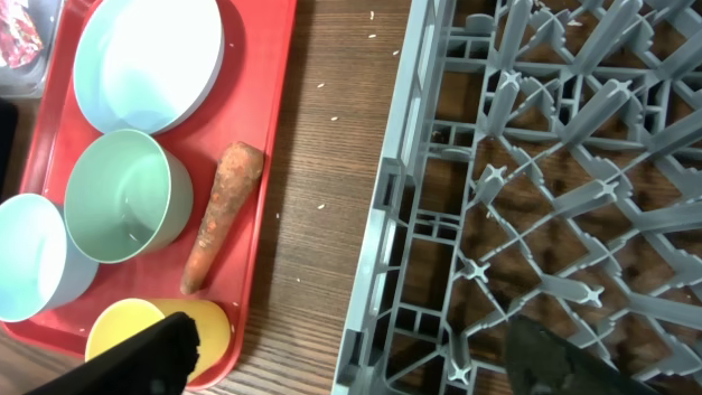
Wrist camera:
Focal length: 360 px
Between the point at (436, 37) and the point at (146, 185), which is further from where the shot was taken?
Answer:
The point at (146, 185) lies farther out.
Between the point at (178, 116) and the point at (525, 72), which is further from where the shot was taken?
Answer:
The point at (178, 116) lies farther out.
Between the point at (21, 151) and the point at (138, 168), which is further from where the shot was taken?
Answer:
The point at (21, 151) lies farther out.
